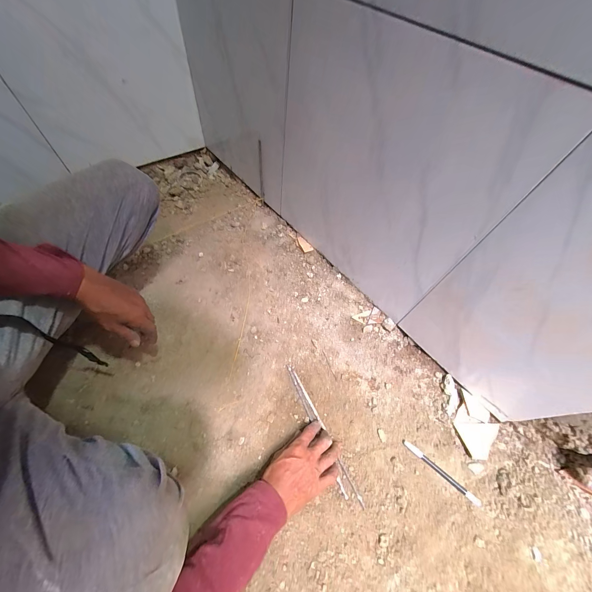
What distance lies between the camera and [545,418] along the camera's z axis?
1.569 feet

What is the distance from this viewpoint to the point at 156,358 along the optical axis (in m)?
0.582

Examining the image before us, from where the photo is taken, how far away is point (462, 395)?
1.936 feet

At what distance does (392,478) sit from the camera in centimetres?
48.8

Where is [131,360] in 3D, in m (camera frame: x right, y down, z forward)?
(-0.376, 0.148, 0.573)

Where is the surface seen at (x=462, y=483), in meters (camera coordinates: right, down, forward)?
(0.322, 0.361, 0.484)

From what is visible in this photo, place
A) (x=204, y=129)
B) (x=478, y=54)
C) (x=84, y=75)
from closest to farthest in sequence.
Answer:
1. (x=478, y=54)
2. (x=84, y=75)
3. (x=204, y=129)

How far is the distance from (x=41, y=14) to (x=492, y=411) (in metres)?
1.396

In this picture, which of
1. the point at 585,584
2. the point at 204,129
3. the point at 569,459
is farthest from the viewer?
the point at 204,129

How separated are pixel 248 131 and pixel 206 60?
0.233 m

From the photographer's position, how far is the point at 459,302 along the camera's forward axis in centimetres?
48.0

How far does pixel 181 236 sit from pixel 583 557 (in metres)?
1.125

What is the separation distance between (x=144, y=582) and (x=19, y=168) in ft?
3.481

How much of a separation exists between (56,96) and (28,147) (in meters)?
0.165

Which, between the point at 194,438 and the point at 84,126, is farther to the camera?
the point at 84,126

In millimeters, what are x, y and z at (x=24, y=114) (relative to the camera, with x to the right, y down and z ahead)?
(-741, -496, 686)

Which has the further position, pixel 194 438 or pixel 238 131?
pixel 238 131

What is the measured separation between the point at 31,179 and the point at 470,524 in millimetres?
1379

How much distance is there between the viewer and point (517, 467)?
50.1 cm

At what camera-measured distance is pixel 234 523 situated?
1.128 ft

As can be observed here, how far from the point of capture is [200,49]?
76.8 centimetres

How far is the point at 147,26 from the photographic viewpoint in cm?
71.3

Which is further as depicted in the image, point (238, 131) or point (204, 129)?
point (204, 129)
